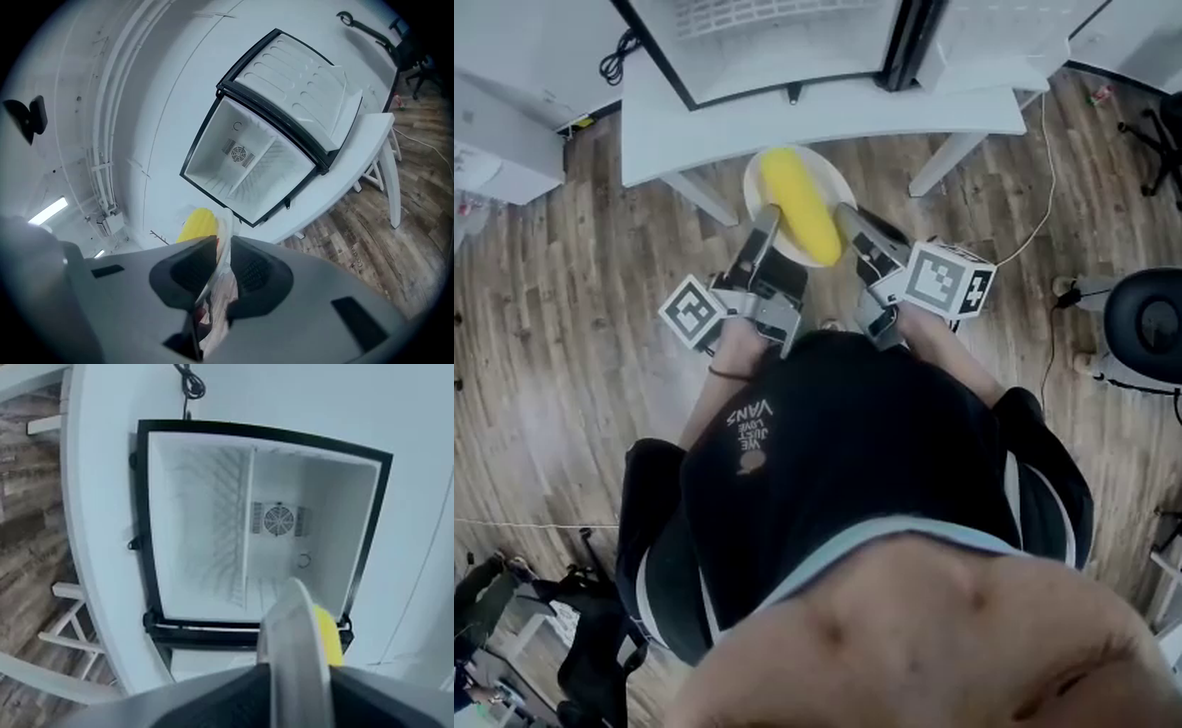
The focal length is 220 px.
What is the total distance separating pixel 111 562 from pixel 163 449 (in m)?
0.215

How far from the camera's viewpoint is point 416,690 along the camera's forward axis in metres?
0.049

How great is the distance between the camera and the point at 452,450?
727mm

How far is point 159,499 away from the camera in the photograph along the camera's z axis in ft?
1.450

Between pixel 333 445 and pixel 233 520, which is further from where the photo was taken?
pixel 233 520

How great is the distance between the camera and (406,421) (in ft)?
2.440

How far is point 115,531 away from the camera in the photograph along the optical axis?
38.8cm

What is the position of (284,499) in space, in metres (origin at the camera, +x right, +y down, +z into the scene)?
(0.150, -0.130, 0.584)

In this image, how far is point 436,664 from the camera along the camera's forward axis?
1.244 m

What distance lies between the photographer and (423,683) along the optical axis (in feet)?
4.511

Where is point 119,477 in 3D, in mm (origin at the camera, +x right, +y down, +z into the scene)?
(-188, -115, 378)

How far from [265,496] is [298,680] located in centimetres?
54.2

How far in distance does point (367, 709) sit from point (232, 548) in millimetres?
603

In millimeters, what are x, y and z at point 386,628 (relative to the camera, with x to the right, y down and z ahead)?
(1110, 602, 1233)

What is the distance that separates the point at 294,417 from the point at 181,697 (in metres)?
0.817

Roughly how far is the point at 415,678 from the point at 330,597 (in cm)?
217.8

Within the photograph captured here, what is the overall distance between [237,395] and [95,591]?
2.222 ft

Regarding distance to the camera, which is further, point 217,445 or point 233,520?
point 233,520

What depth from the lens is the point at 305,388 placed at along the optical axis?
0.635 meters

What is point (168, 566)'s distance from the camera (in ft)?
1.683

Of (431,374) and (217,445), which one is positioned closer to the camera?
(217,445)

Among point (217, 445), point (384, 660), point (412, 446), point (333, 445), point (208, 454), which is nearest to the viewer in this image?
point (333, 445)

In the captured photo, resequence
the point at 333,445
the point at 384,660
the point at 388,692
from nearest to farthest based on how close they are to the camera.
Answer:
the point at 388,692 → the point at 333,445 → the point at 384,660
